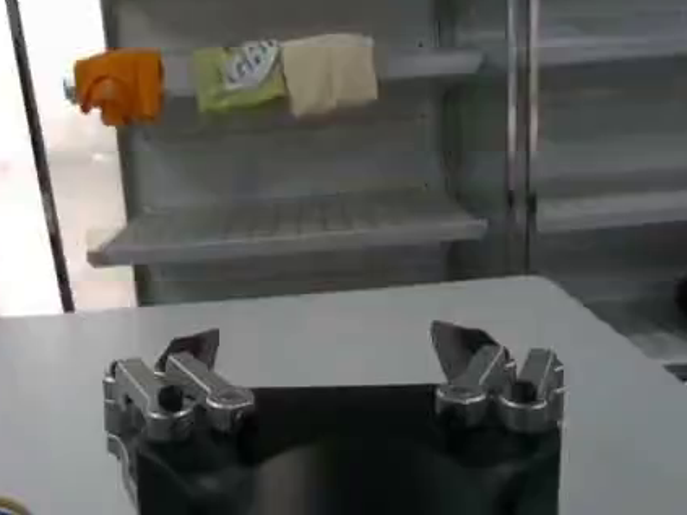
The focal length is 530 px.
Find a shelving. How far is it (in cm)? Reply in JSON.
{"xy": [278, 208], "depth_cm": 142.9}
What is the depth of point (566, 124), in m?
1.542
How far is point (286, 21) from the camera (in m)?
1.481
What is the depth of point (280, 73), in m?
1.104
